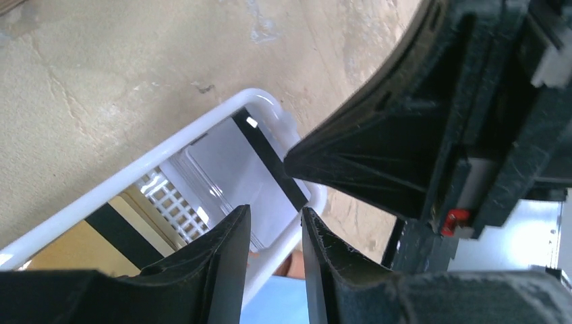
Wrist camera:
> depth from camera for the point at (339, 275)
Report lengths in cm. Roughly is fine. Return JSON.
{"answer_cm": 7}
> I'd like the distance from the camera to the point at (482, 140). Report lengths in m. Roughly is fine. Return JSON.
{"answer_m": 0.10}
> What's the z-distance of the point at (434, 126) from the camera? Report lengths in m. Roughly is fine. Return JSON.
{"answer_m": 0.11}
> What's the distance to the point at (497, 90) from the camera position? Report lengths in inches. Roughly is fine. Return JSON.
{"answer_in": 3}
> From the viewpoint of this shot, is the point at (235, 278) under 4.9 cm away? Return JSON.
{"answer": false}
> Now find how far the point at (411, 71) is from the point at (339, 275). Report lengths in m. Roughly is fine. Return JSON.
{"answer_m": 0.07}
